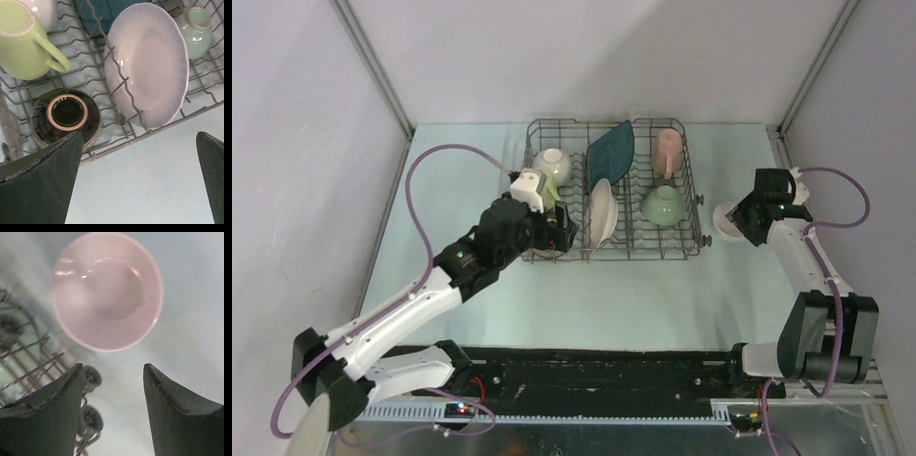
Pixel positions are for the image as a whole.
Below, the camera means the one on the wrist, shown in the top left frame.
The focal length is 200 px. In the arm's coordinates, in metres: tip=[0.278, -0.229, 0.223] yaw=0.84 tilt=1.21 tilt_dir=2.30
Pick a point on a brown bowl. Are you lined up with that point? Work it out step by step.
Brown bowl: at (65, 114)
Where the gripper would land if it went straight down: (105, 159)
Error right in the image: about -0.066 m
Error up in the image: about 0.053 m
Image right, in the arm's axes = (cos(yaw), sin(yaw)) = (cos(0.84), sin(0.84)) = (0.667, 0.745)
Image up, in the arm's axes = (-sin(yaw), cos(yaw)) = (-0.745, 0.667)
Move = error right * image right + error up * image up = -0.066 * (0.667, 0.745) + 0.053 * (-0.745, 0.667) = (-0.084, -0.014) m
Target = tip + move = (0.278, -0.229) + (-0.084, -0.014) = (0.194, -0.243) m
Distance to move = sqrt((-0.084)^2 + (-0.014)^2) = 0.085 m
Lined up (within 0.02 m)? 0.085 >= 0.02, so no
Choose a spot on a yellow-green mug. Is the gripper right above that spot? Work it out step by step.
Yellow-green mug: at (16, 39)
Where the gripper would land if it went straight down: (105, 159)
Error right in the image: about -0.131 m
Error up in the image: about 0.135 m
Image right, in the arm's axes = (cos(yaw), sin(yaw)) = (cos(0.84), sin(0.84)) = (0.667, 0.745)
Image up, in the arm's axes = (-sin(yaw), cos(yaw)) = (-0.745, 0.667)
Move = error right * image right + error up * image up = -0.131 * (0.667, 0.745) + 0.135 * (-0.745, 0.667) = (-0.188, -0.008) m
Target = tip + move = (0.278, -0.229) + (-0.188, -0.008) = (0.090, -0.237) m
Distance to move = sqrt((-0.188)^2 + (-0.008)^2) = 0.188 m
Lined up (within 0.02 m)? 0.188 >= 0.02, so no
